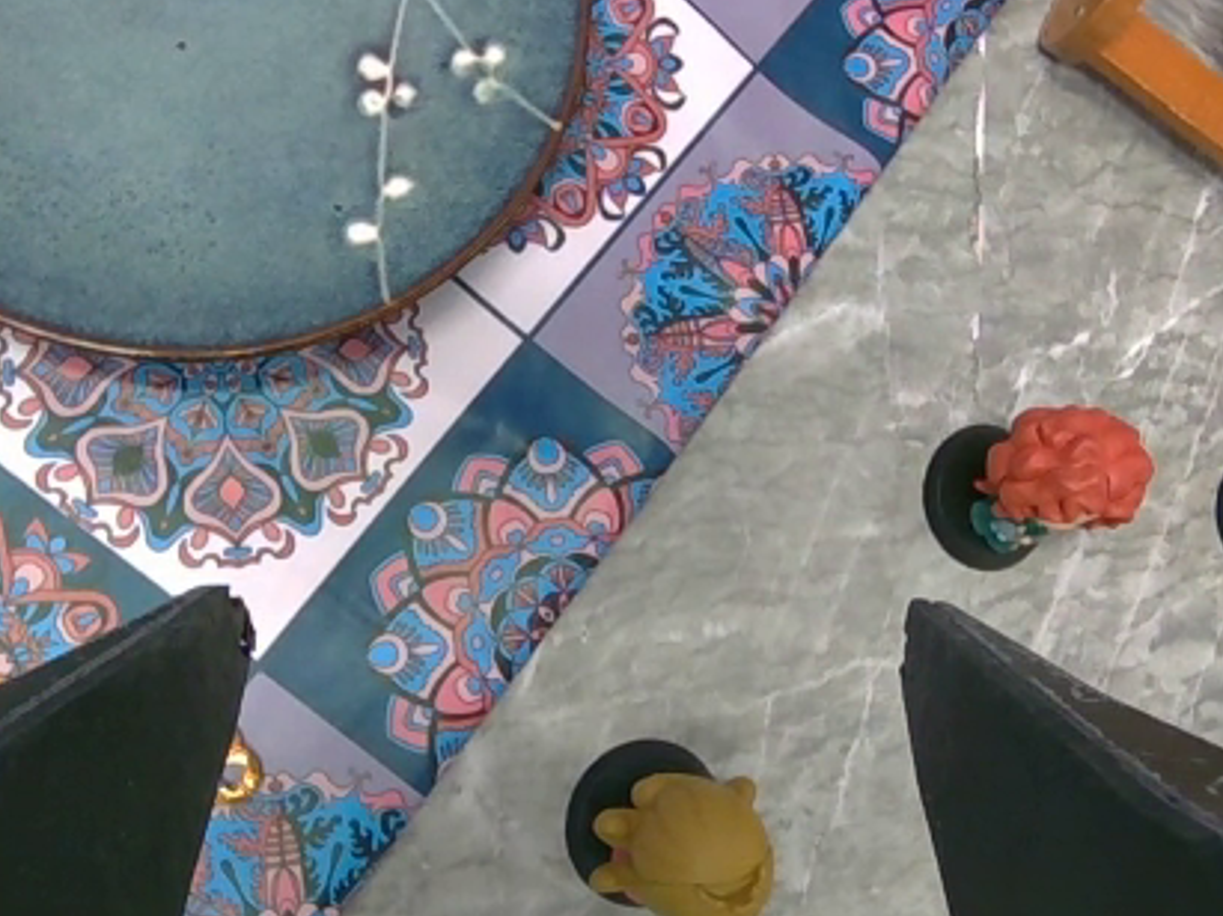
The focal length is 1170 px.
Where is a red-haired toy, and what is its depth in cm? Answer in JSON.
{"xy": [1075, 468], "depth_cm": 32.4}
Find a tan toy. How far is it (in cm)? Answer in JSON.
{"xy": [665, 840], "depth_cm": 28.8}
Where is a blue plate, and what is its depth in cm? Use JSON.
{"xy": [49, 16], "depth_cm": 29.6}
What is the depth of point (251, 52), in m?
0.310
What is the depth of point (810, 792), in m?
0.350
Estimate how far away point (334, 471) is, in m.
0.316
